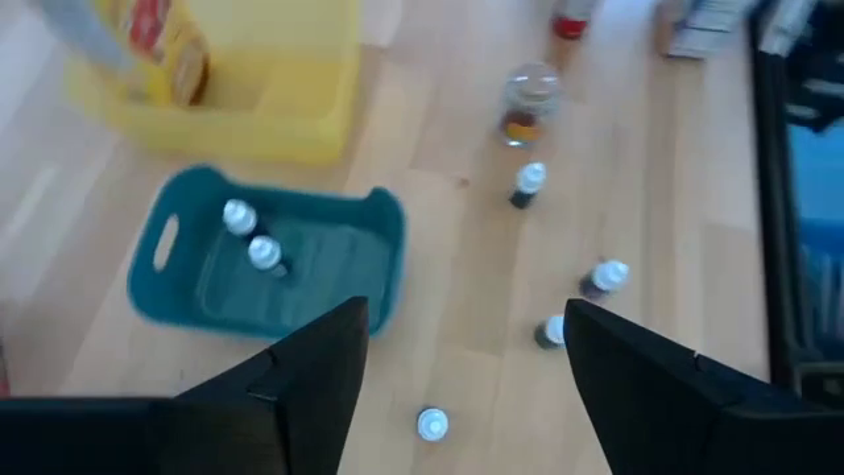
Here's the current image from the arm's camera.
Prompt: the standing bottle, width
Report lengths in m. Roughly is fine. Format: JSON
Response: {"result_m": 0.02}

Prompt: How far would I have to move to get from the standing bottle @ (431, 425) to the teal bin @ (330, 264) in a straight line, in m? Roughly is fine. Format: JSON
Response: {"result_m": 0.13}

